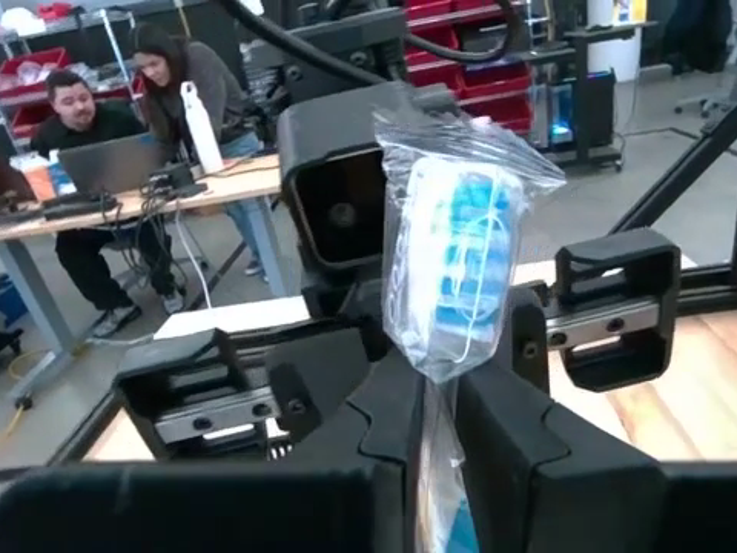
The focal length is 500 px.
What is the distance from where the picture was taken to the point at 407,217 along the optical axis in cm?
9.3

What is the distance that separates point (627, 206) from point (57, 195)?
2983 millimetres

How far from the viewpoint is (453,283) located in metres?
0.088

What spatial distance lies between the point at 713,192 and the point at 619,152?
0.774 meters

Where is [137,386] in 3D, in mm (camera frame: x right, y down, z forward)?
(-76, 36, 167)

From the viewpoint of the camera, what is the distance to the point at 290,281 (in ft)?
8.084

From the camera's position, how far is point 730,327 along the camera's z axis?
0.493 meters

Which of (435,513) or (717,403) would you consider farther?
(717,403)

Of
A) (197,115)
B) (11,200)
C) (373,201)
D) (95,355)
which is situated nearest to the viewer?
(373,201)

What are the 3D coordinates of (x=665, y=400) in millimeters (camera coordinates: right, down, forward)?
(262, 109, 423)

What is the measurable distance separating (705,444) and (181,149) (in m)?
2.183

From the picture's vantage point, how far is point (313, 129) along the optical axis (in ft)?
0.487

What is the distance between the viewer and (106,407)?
1.869 feet

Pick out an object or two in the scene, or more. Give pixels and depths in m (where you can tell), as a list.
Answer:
- desk [244,183]: 1.862 m
- clear-wrapped light-blue toothbrush [456,261]

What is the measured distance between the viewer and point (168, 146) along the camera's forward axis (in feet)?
6.787

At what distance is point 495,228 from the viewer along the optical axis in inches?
3.47

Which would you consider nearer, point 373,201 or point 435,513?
point 435,513

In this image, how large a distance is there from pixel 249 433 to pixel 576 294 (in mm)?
125
